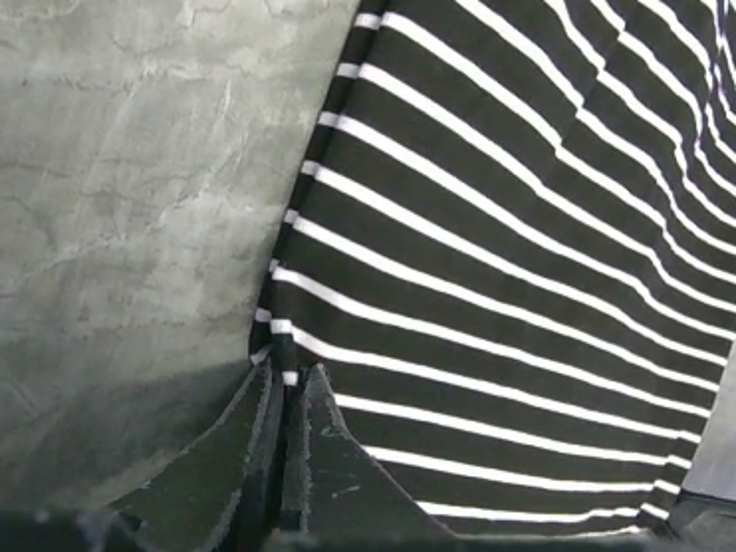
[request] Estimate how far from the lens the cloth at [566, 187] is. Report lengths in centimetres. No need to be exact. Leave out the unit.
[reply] 19
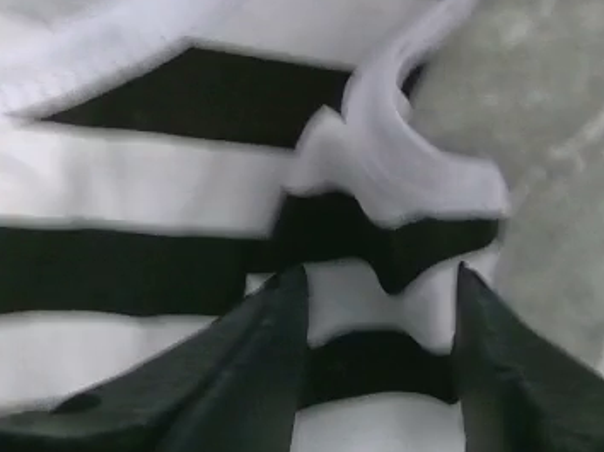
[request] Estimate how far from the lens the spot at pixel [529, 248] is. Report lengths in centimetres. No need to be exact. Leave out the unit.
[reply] 17
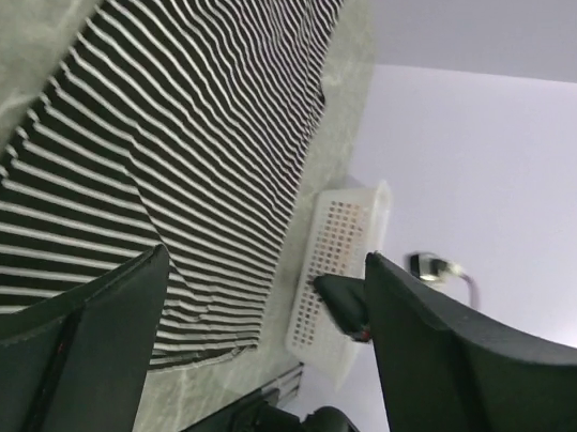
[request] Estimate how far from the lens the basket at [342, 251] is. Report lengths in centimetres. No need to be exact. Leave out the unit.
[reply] 67
